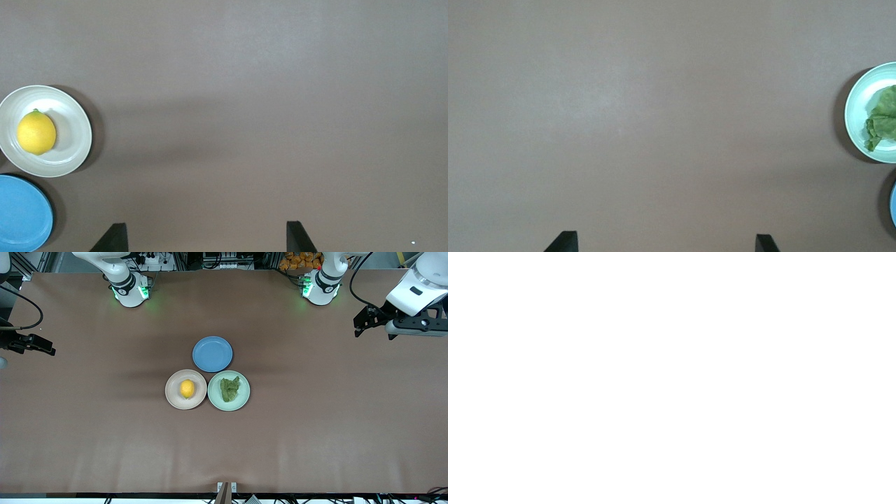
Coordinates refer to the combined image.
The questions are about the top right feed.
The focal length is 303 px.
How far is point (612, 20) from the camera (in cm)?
60.2
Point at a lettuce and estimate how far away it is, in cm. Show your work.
Location: (894, 117)
Endpoints: (882, 89), (894, 141)
Span in pixels = √((894 - 882)² + (141 - 89)²) = 53 px
Actual span ≈ 10.6 cm
Distance from the camera = focal length · actual span / span in pixels = 303 · 10.6 / 53 = 60.6 cm
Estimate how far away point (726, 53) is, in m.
0.60
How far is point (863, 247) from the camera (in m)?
0.63
